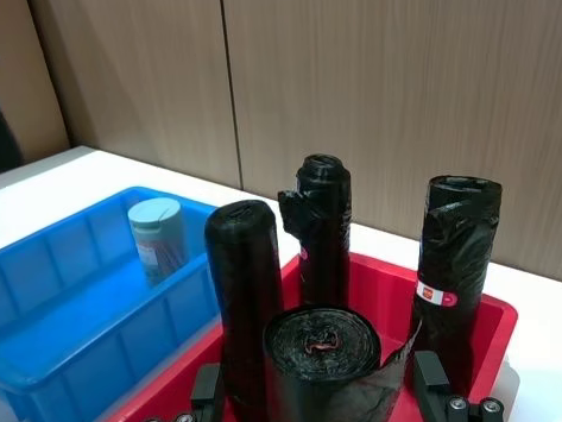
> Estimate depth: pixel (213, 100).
63.3 centimetres
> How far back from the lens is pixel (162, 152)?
74.6 centimetres
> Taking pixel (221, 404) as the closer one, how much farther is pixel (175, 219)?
29.4 centimetres
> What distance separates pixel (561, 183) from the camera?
41.6 centimetres
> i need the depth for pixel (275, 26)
53.0 centimetres
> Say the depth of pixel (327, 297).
36.6 centimetres
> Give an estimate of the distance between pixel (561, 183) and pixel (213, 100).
42.8 centimetres
